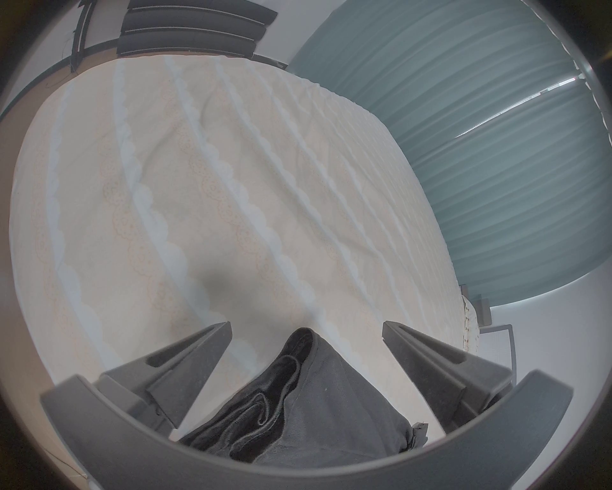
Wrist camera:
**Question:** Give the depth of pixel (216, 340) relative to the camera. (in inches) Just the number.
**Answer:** 2.9

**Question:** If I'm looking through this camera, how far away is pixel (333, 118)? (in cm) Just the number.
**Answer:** 34.8

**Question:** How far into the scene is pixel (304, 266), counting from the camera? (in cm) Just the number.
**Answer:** 16.6

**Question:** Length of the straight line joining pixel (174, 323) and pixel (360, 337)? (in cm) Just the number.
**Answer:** 19.7

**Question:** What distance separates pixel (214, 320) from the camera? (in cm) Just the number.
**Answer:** 10.3

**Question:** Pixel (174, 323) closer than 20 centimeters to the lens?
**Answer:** Yes.

